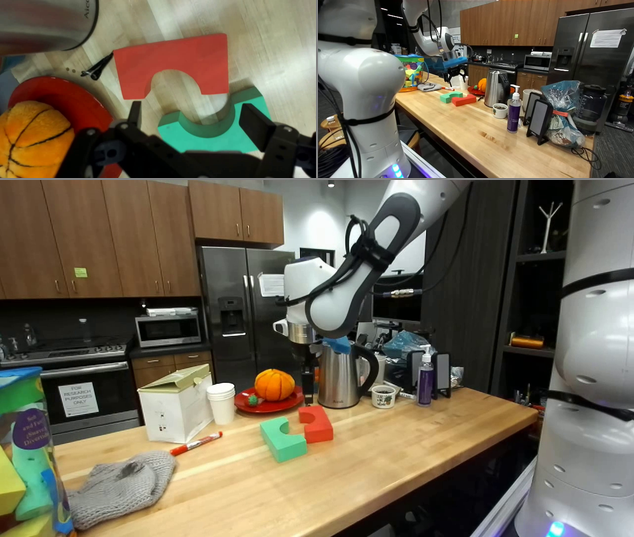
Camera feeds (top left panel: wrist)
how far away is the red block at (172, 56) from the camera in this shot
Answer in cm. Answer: 23.7 cm
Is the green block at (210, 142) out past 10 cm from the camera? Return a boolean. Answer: True
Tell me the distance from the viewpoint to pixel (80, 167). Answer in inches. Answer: 3.1 in
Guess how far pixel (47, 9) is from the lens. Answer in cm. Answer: 20.4 cm
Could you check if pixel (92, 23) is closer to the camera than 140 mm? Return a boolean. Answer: False
